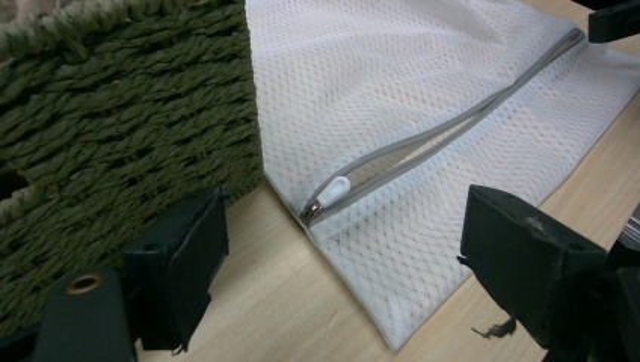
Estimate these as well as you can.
- Can you tell how far the spot at [450, 344] is from the camera? No need to be exact.
- 0.16 metres
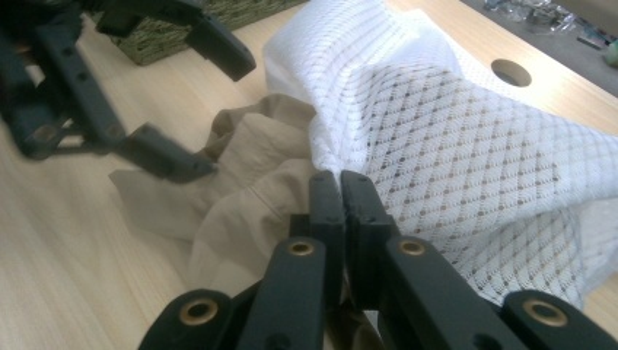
- Can you tell how far the spot at [191, 169] is from the camera? No need to be exact.
- 0.15 metres
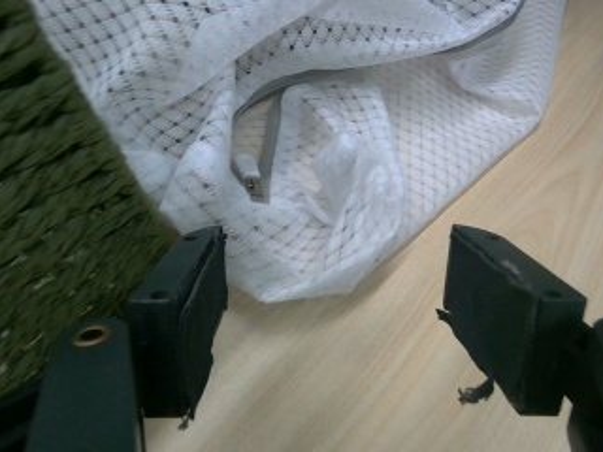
- Can you tell how far the spot at [14, 347] is from the camera? No need to be exact.
- 0.11 metres
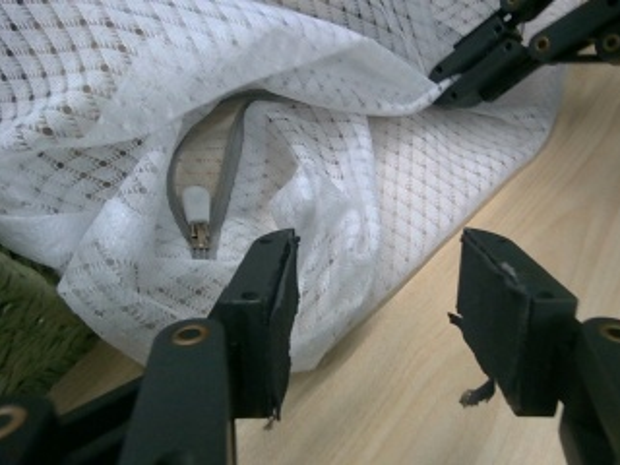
- Can you tell how far the spot at [369, 419] is from the camera? No need to be exact.
- 0.13 metres
